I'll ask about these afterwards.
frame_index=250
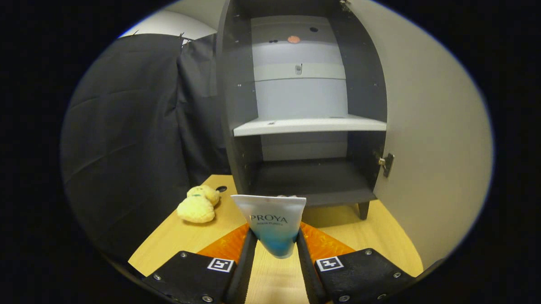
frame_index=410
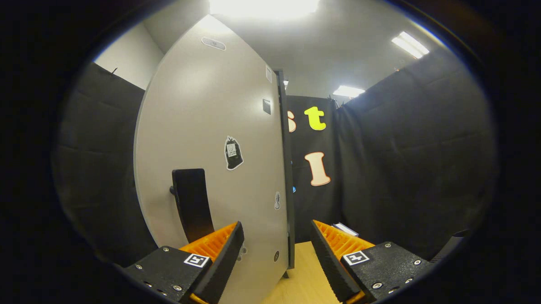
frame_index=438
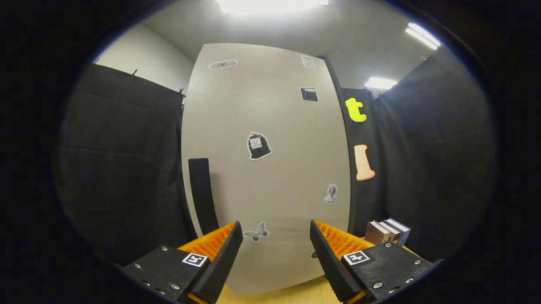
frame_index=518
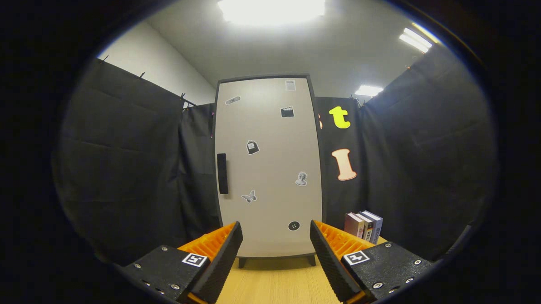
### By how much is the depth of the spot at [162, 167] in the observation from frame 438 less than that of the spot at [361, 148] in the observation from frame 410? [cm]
15.7cm.

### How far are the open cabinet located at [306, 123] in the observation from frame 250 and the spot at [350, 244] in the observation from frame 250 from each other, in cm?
~37.6cm.

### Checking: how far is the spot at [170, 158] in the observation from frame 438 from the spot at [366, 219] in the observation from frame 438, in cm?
~154.5cm.

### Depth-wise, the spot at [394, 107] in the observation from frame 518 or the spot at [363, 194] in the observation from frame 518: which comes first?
The spot at [394, 107] in the observation from frame 518.

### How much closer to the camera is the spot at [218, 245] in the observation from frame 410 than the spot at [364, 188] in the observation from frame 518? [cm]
90.3cm.

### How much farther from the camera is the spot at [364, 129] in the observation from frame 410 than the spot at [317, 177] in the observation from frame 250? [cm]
48.0cm.

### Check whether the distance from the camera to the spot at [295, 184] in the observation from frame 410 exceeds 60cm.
Yes.

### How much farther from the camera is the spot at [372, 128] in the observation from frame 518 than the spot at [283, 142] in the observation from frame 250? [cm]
45.1cm.

